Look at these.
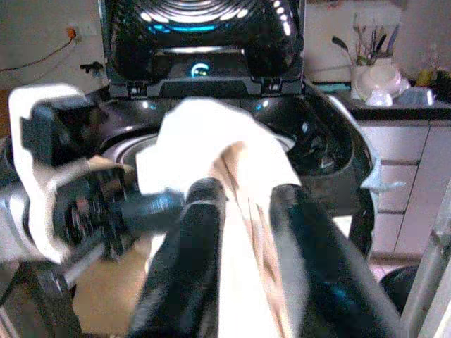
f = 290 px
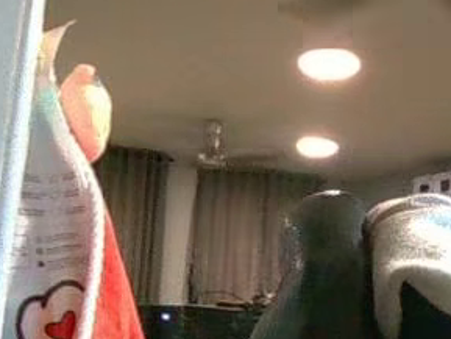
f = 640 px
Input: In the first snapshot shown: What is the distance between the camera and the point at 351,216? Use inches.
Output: Approximately 15.4 inches.
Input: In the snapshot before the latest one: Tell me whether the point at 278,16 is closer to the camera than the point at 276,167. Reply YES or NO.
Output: NO.
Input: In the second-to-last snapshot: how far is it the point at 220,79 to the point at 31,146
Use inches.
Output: Approximately 23.8 inches.
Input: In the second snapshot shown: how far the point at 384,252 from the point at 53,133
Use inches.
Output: Approximately 18.4 inches.
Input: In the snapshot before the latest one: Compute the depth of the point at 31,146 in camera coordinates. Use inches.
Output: Approximately 6.5 inches.
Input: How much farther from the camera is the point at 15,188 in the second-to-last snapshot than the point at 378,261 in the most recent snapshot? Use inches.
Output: 5.0 inches.
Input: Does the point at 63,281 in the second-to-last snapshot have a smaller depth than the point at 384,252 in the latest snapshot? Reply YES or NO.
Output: NO.
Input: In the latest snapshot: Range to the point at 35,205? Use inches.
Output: Approximately 19.9 inches.
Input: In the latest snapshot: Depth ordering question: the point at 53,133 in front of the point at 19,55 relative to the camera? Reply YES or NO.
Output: NO.
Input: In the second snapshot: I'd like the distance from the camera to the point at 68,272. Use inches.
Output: Approximately 19.5 inches.
